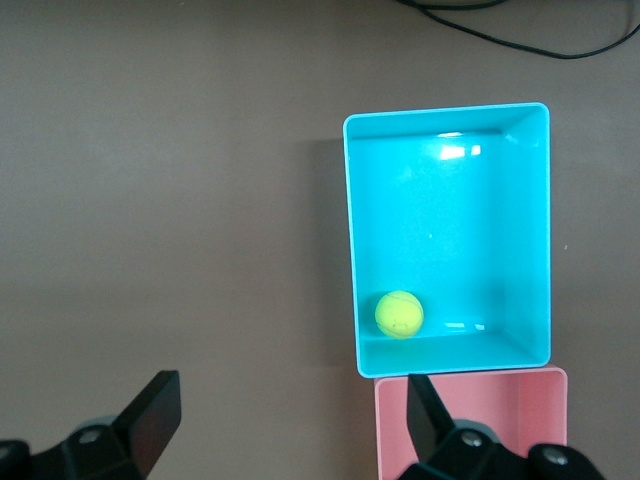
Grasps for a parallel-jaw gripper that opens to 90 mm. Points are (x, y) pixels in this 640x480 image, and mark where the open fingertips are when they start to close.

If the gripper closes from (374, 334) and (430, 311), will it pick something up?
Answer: No

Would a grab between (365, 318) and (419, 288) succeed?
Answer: No

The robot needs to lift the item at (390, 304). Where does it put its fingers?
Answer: [[391, 339], [401, 285]]

